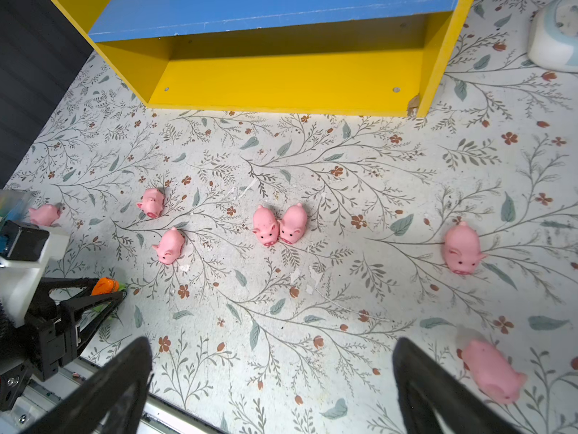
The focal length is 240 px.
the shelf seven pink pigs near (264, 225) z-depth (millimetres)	312
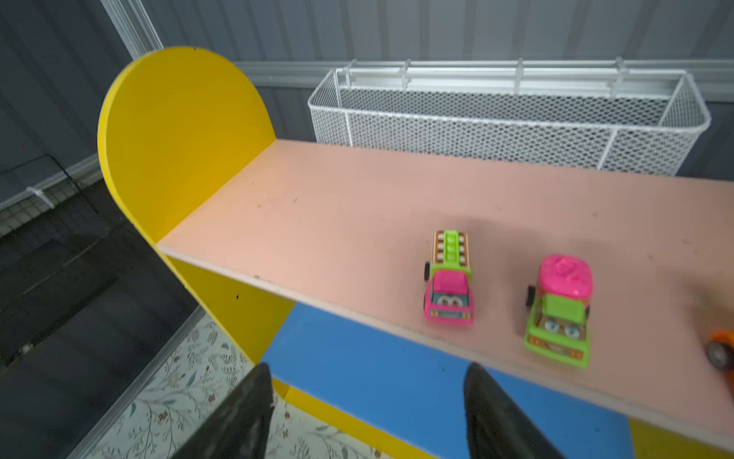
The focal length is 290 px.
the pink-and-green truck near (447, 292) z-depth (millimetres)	171
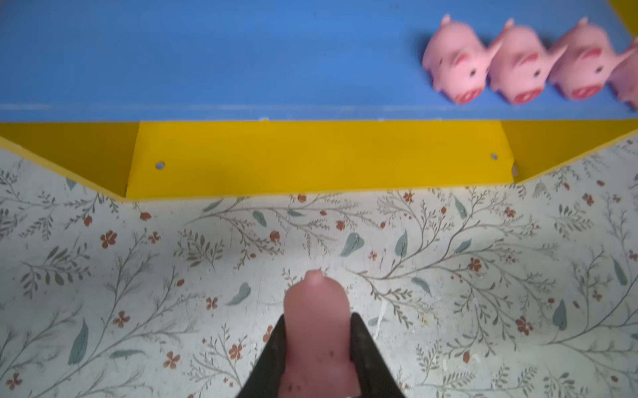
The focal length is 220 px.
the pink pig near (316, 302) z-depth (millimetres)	82
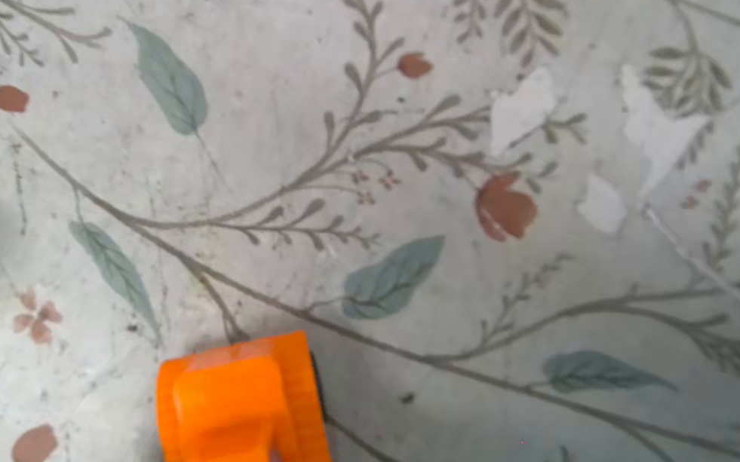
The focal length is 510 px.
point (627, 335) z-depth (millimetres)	114
